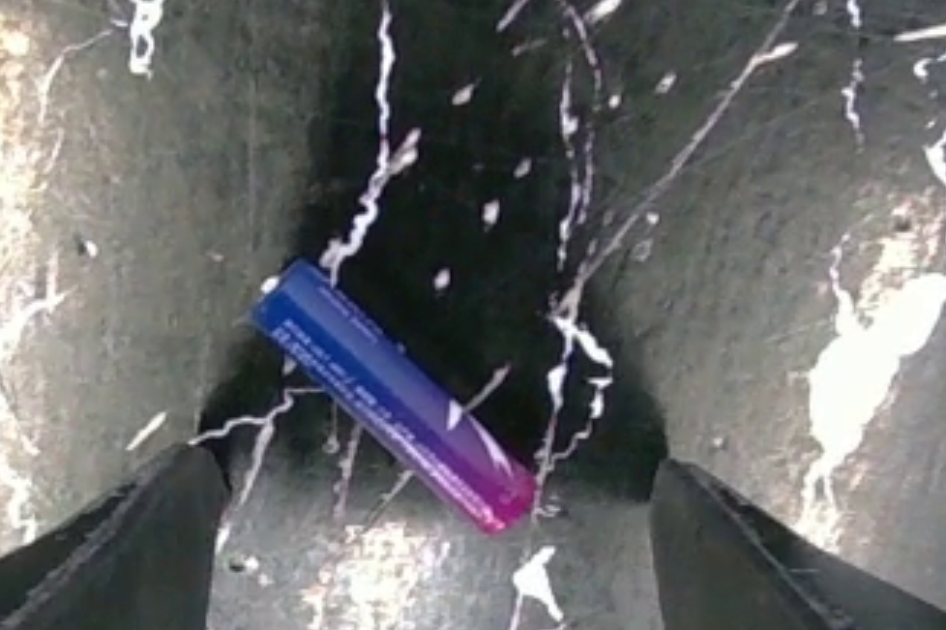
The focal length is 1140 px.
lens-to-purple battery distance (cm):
13.7
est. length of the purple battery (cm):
4.2
